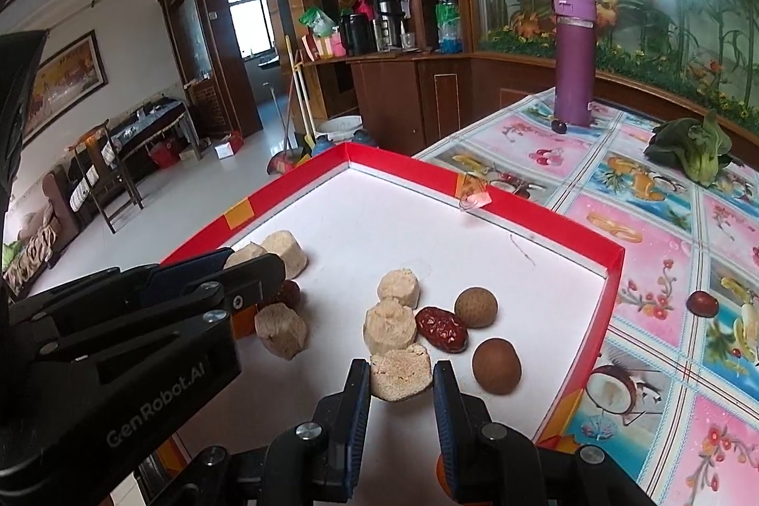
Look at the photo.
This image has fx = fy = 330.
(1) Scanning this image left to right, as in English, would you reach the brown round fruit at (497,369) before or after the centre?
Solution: after
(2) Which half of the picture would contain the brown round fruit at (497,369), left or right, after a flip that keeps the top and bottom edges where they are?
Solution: left
